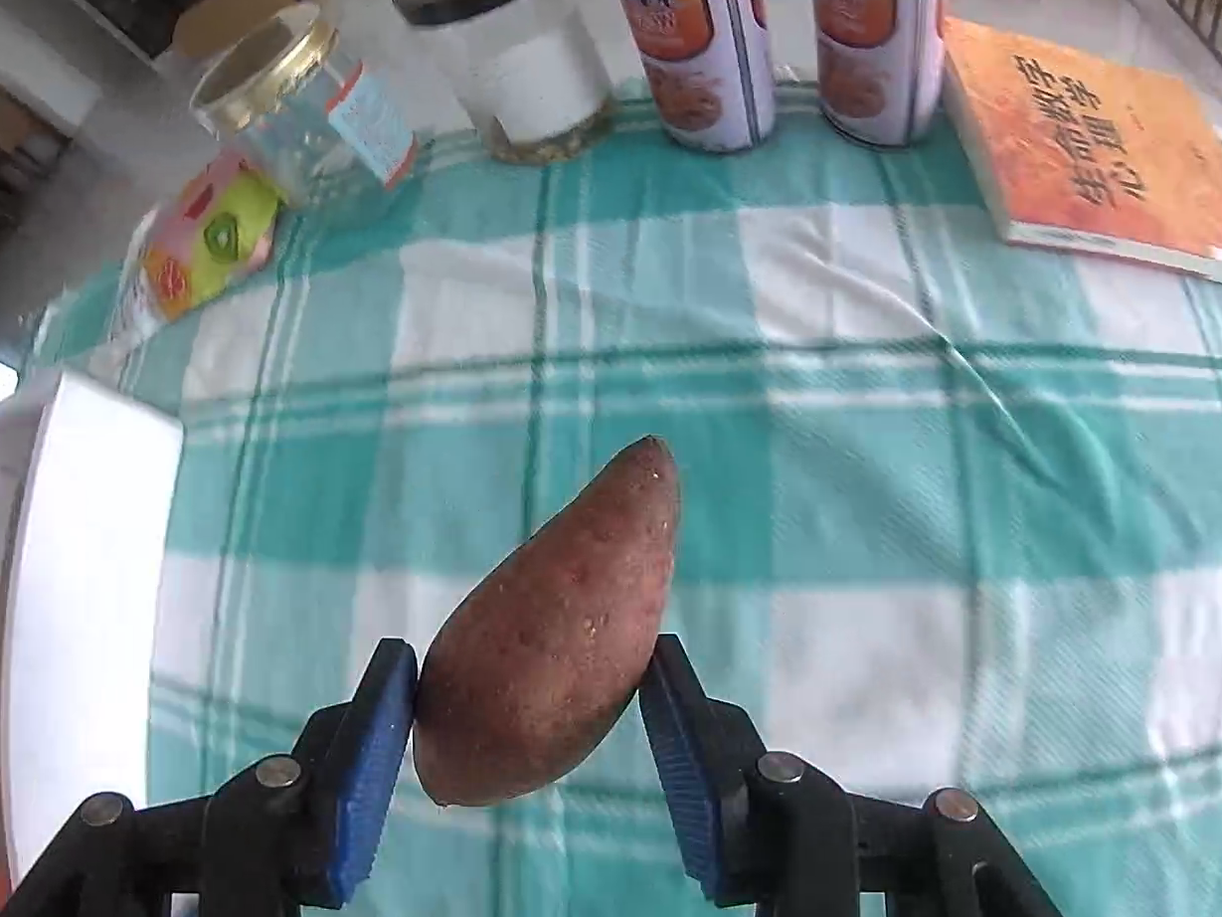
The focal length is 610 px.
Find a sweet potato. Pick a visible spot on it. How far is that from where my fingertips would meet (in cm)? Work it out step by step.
Where the fingertips would meet: pixel (530, 665), depth ≈ 12.9 cm
Sweet potato: pixel (534, 666), depth ≈ 10.1 cm
Ahead = object depth − fingertip depth = 10.1 − 12.9 = -2.8 cm
Right of the fingertips ≈ 0.0 cm
Down from the fingertips ≈ -0.8 cm
Straight-line distance = √(ahead² + right² + down²) = √((-2.8)² + 0.0² + (-0.8)²) = 2.9 cm
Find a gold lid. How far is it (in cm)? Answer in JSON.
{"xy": [242, 101], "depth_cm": 24.3}
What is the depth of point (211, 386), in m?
0.365
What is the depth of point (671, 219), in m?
0.270
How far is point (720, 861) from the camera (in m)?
0.064
